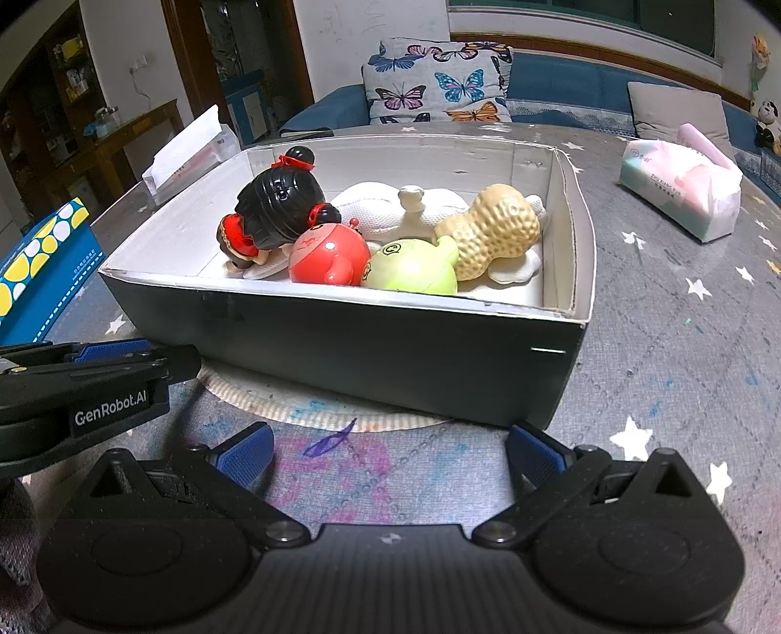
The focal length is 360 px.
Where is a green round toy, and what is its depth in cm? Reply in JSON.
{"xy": [415, 267], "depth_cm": 16.5}
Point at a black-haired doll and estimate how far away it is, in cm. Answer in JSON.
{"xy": [278, 204], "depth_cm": 21.1}
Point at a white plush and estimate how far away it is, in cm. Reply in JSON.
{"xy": [386, 199], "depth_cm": 23.2}
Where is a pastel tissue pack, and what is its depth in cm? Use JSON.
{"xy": [684, 189], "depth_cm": 22.9}
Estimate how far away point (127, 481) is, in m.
0.068
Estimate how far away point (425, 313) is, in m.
0.119
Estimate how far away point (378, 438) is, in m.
0.169
